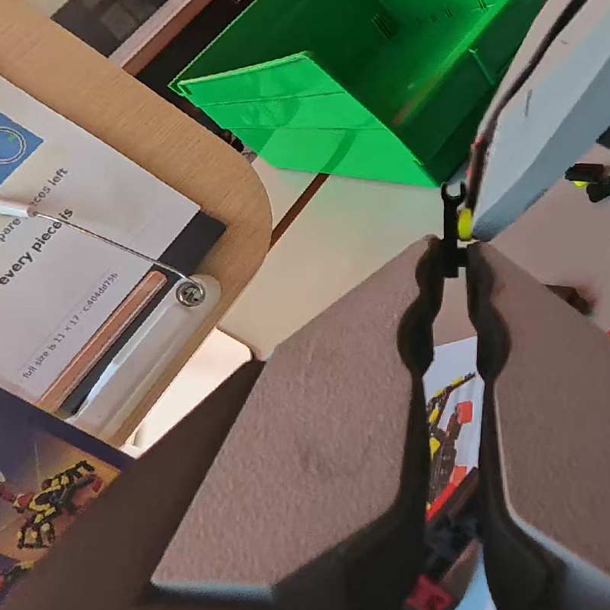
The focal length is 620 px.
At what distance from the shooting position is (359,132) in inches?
13.42

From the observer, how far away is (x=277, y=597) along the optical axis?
2.62 inches

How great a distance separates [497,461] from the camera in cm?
7.7

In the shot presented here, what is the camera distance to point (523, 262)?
25.2 centimetres

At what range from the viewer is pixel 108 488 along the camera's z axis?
0.083 metres

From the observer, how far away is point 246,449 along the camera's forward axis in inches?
3.33

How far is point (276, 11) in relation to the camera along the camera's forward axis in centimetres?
55.1
